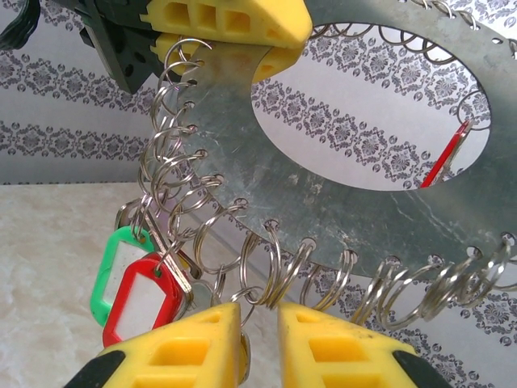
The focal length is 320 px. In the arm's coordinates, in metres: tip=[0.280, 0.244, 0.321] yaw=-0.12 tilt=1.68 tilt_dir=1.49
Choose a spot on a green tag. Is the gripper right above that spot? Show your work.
Green tag: pixel (123, 250)
Spot straight below the gripper: (260, 317)
Offset right in the image: about -0.048 m
Offset up in the image: about 0.023 m
Image right, in the arm's axes = (cos(yaw), sin(yaw)) = (cos(-0.12), sin(-0.12)) = (0.993, -0.120)
Image up, in the arm's axes = (-sin(yaw), cos(yaw)) = (0.120, 0.993)
Move = offset right * image right + offset up * image up = -0.048 * (0.993, -0.120) + 0.023 * (0.120, 0.993) = (-0.045, 0.029) m
New position = tip + move = (0.280, 0.244) + (-0.045, 0.029) = (0.235, 0.273) m
Length of the move = sqrt((-0.045)^2 + 0.029^2) = 0.054 m
Lined up (within 0.02 m)? 0.054 >= 0.02, so no
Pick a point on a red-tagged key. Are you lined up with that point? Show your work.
Red-tagged key: pixel (148, 301)
Spot straight below the gripper: (260, 317)
Offset right in the image: about -0.033 m
Offset up in the image: about 0.012 m
Image right, in the arm's axes = (cos(yaw), sin(yaw)) = (cos(-0.12), sin(-0.12)) = (0.993, -0.120)
Image up, in the arm's axes = (-sin(yaw), cos(yaw)) = (0.120, 0.993)
Move = offset right * image right + offset up * image up = -0.033 * (0.993, -0.120) + 0.012 * (0.120, 0.993) = (-0.031, 0.016) m
New position = tip + move = (0.280, 0.244) + (-0.031, 0.016) = (0.249, 0.260) m
Length of the move = sqrt((-0.031)^2 + 0.016^2) = 0.035 m
Lined up (within 0.02 m)? 0.035 >= 0.02, so no
